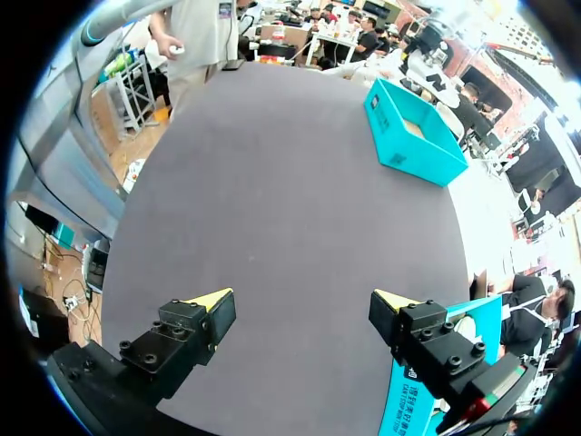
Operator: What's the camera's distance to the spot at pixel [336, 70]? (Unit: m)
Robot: 1.854
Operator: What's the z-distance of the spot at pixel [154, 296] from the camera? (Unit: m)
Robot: 0.257
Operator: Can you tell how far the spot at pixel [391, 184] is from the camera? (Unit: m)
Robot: 0.483
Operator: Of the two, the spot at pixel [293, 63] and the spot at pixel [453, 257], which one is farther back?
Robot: spot at pixel [293, 63]
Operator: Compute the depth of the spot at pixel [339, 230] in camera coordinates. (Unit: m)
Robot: 0.392
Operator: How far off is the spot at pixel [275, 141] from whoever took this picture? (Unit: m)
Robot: 0.455
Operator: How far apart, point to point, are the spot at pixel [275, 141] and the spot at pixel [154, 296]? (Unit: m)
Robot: 0.450
